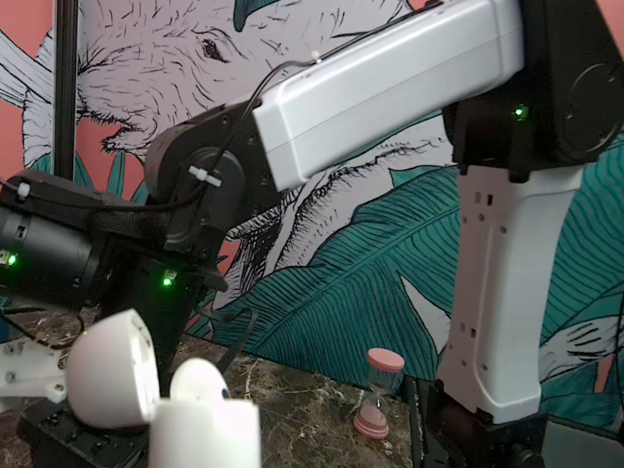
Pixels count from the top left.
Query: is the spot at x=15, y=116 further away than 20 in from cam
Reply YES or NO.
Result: YES
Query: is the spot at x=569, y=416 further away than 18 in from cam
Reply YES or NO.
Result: YES
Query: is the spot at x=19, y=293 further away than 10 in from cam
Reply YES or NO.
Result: NO
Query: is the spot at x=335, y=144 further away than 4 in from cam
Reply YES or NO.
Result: YES
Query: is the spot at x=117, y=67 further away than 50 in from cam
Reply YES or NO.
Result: NO
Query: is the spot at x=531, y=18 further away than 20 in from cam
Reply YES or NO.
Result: NO
